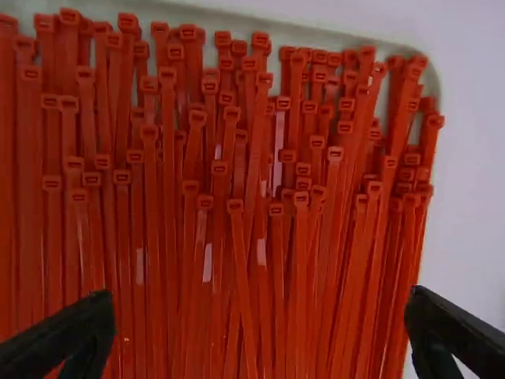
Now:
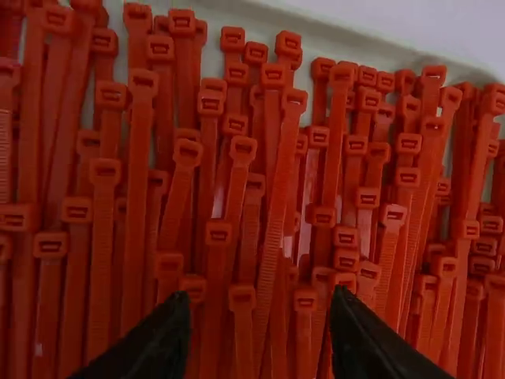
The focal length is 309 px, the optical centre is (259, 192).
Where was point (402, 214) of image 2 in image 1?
[340, 152]
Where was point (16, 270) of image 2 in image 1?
[104, 191]
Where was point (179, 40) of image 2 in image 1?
[187, 45]
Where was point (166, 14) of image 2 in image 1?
[177, 26]
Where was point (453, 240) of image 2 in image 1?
[381, 170]
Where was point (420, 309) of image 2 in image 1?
[355, 216]
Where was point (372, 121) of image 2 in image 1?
[323, 88]
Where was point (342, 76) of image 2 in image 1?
[297, 61]
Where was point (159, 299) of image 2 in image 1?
[186, 207]
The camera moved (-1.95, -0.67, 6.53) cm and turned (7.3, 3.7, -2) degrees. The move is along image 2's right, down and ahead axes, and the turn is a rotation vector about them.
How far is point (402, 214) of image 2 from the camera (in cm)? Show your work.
Match in image 1: (340, 152)
Lens distortion: small
Without the rotation = (340, 152) rotated by (-7.3, -3.7, 2) degrees = (319, 194)
Shift in x = 319 − 402 = -83 px
Pixels from centre = 319 − 259 = 60 px
Depth = (focal length × move right − pixels from centre × move ahead) ÷ shift = (309 × (-1.95) − 60 × 6.53) ÷ (-83) = (-602.55 − 391.8) ÷ (-83) = -994.35 ÷ (-83) = 12.0 cm
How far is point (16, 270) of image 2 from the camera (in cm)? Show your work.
Match in image 1: (104, 191)
Lens distortion: small
Without the rotation = (104, 191) rotated by (-7.3, -3.7, 2) degrees = (76, 225)
Shift in x = 76 − 16 = 60 px
Pixels from centre = 76 − 259 = -183 px
Depth = (focal length × move right − pixels from centre × move ahead) ÷ shift = (309 × (-1.95) − (-183) × 6.53) ÷ 60 = (-602.55 − (-1194.99)) ÷ 60 = 592.44 ÷ 60 = 9.9 cm
